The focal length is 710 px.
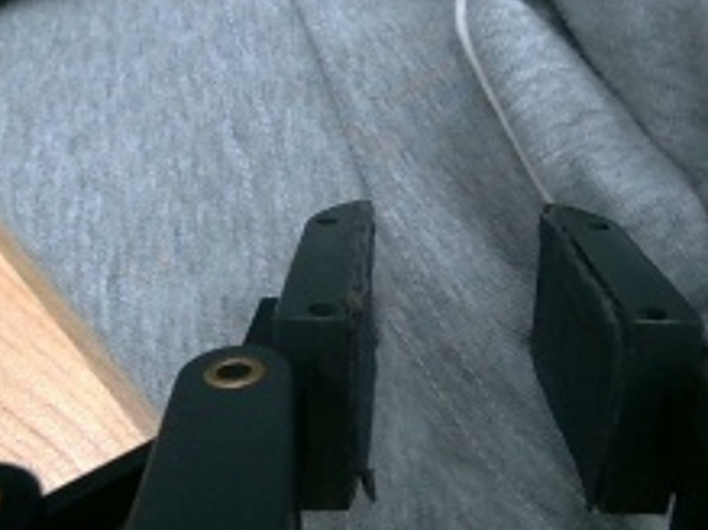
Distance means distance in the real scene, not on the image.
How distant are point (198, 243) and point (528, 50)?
0.06 m

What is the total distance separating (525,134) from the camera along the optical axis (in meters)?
0.10

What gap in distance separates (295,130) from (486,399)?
53 millimetres

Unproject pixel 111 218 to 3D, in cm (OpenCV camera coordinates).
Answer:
(-3.7, -0.7, 11.0)

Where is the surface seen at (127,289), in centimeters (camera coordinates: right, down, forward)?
(-3.3, 0.3, 10.5)

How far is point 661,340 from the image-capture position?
6.8 cm

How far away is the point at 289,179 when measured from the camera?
11.1cm

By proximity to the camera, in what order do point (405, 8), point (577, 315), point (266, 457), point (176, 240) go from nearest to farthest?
point (266, 457) → point (577, 315) → point (176, 240) → point (405, 8)

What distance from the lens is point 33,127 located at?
0.12m

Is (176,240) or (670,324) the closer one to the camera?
(670,324)

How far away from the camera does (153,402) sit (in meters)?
0.10

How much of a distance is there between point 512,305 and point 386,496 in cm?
3.1

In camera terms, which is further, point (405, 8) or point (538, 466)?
point (405, 8)

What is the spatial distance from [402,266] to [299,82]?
1.59 inches

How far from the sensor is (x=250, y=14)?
0.426 ft

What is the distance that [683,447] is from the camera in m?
0.07

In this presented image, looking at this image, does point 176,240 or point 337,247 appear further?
point 176,240

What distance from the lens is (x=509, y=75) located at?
0.342 feet

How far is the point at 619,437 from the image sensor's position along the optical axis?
0.235 ft

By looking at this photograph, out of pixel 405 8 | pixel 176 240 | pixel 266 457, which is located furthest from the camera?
pixel 405 8

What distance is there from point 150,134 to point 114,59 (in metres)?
0.02

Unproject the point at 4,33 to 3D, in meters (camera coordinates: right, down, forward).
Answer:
(-0.066, -0.044, 0.136)
